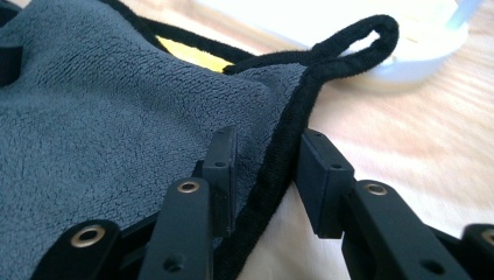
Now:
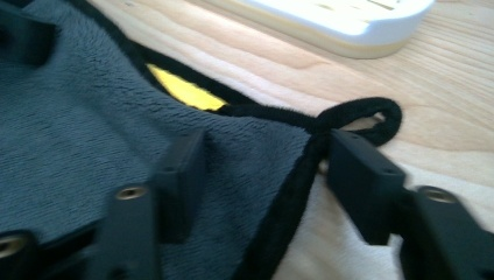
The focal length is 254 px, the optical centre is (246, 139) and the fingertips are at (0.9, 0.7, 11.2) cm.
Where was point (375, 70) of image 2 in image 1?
[396, 107]
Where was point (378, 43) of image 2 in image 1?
[401, 81]
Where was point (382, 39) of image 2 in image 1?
[406, 77]
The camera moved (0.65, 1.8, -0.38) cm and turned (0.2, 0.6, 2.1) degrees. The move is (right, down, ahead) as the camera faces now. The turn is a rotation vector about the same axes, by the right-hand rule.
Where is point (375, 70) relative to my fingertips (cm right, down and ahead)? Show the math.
Same point in image 1: (396, 107)
Lens distortion: small
Corrected for the turn = (396, 107) rotated by (-0.2, -0.6, -2.1) degrees = (391, 103)
Shift in y = 103 − 70 = 33 px
Pixels from centre = 103 − 139 = -36 px
Depth = (focal length × move down − pixels from centre × move ahead) / shift = (254 × 1.8 − (-36) × (-0.38)) / 33 = (457.2 − 13.68) / 33 = 443.52 / 33 = 13.4 cm
Right of the camera = (x − centre x) × depth / focal length = (375 − 246) × 13.4 / 254 = 6.8 cm
Down from the camera = (y − centre y) × depth / focal length = (70 − 139) × 13.4 / 254 = -3.6 cm
Offset = (right, down, depth) − fingertips = (6.8, -3.6, 13.4) − (0.9, 0.7, 11.2) = (5.9, -4.3, 2.2) cm
If I closed now, would that point be between the fingertips? no
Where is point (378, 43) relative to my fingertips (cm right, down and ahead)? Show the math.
Same point in image 1: (401, 81)
Lens distortion: small
Corrected for the turn = (401, 81) rotated by (-0.2, -0.6, -2.1) degrees = (395, 77)
Shift in y = 77 − 43 = 34 px
Pixels from centre = 77 − 139 = -62 px
Depth = (focal length × move down − pixels from centre × move ahead) / shift = (254 × 1.8 − (-62) × (-0.38)) / 34 = (457.2 − 23.56) / 34 = 433.64 / 34 = 12.8 cm
Right of the camera = (x − centre x) × depth / focal length = (378 − 246) × 12.8 / 254 = 6.7 cm
Down from the camera = (y − centre y) × depth / focal length = (43 − 139) × 12.8 / 254 = -4.8 cm
Offset = (right, down, depth) − fingertips = (6.7, -4.8, 12.8) − (0.9, 0.7, 11.2) = (5.8, -5.5, 1.6) cm
If I closed now, would that point be between the fingertips? no
